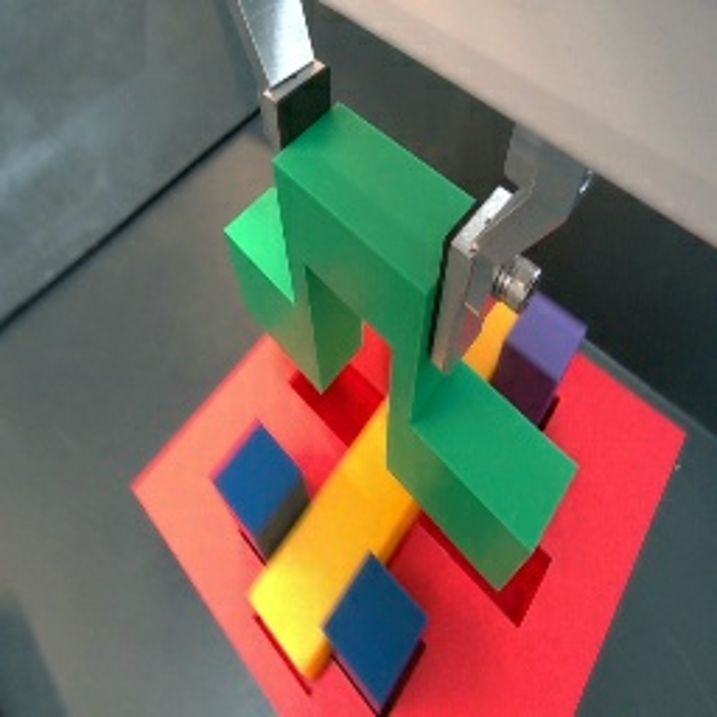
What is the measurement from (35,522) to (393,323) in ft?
1.001

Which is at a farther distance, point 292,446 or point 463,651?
point 292,446

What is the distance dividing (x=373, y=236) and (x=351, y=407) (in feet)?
0.641

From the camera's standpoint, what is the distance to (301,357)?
218 millimetres

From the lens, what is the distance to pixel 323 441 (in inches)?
10.29

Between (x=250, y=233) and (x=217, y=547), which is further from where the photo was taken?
(x=217, y=547)

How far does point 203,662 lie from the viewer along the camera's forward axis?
10.40 inches

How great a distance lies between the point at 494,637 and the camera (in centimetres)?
21.3

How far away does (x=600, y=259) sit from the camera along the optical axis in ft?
1.001

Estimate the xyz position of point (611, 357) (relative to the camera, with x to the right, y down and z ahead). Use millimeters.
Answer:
(202, -1, 336)

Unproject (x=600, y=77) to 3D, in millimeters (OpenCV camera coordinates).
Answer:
(35, -30, 61)

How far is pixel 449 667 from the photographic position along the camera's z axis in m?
0.209

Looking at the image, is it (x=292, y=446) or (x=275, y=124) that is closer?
(x=275, y=124)

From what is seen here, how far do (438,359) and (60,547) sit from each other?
0.295m

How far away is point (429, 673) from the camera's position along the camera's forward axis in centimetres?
20.8

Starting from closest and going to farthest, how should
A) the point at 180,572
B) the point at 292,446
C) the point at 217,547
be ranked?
the point at 217,547 < the point at 292,446 < the point at 180,572

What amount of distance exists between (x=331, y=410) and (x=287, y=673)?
0.138 meters

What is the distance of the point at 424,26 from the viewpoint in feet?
0.255

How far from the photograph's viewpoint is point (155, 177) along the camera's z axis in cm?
43.6

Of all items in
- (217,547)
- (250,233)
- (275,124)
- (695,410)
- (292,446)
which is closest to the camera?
(275,124)

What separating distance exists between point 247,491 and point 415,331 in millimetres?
104

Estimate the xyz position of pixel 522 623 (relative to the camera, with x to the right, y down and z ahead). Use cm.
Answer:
(8.5, 9.9, 21.5)
